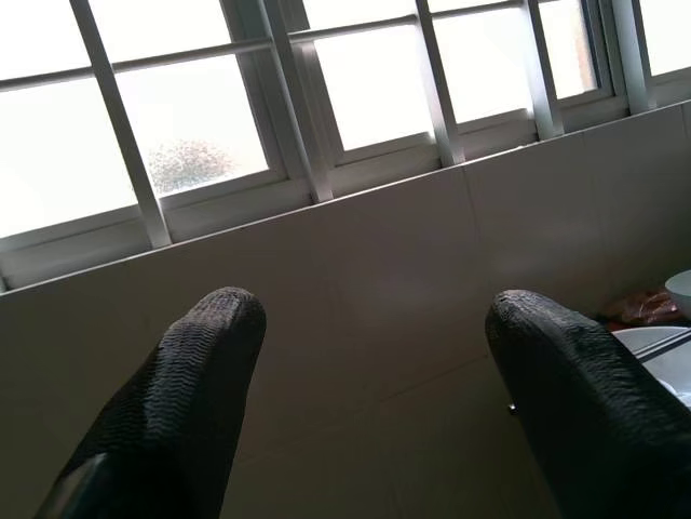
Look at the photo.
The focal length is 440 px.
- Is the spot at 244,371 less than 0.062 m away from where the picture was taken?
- no
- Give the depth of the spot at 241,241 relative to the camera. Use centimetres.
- ~43.9 cm
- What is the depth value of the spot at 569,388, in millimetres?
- ~69 mm
